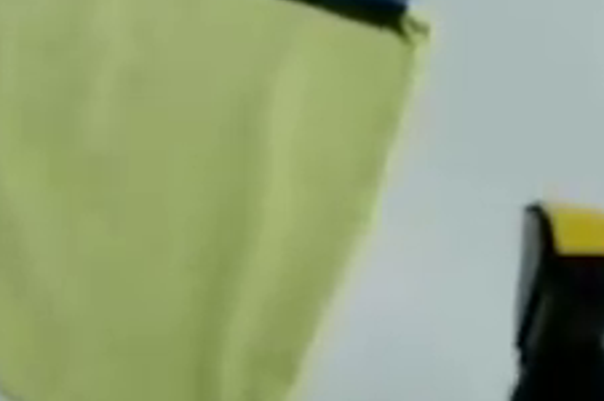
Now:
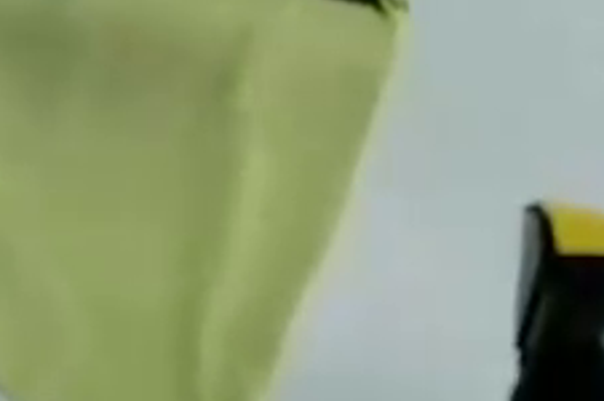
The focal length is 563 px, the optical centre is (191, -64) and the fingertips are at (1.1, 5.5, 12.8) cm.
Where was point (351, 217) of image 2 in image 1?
[369, 235]
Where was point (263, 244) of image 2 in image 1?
[283, 260]
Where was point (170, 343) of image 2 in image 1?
[187, 356]
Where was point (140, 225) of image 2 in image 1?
[158, 237]
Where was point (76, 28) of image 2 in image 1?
[95, 38]
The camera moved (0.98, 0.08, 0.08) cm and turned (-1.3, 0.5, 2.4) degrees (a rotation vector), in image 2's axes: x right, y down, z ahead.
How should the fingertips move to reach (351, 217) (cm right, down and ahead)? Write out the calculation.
In image 1: (369, 235)
Lens distortion: too large to triangulate
Depth by eye ≈ 18.1 cm
Right of the camera ≈ 5.8 cm
Down from the camera ≈ 10.2 cm
From the fingertips = (right, down, depth) - fingertips = (5.8, 10.2, 18.1) - (1.1, 5.5, 12.8) = (4.7, 4.7, 5.3) cm
Is that point where the fingertips would close? no
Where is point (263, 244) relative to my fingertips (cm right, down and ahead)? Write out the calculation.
In image 1: (283, 260)
Lens distortion: too large to triangulate
Depth by eye ≈ 17.7 cm
Right of the camera ≈ 2.5 cm
Down from the camera ≈ 10.9 cm
From the fingertips = (right, down, depth) - fingertips = (2.5, 10.9, 17.7) - (1.1, 5.5, 12.8) = (1.4, 5.4, 4.9) cm
Is that point where the fingertips would close? no
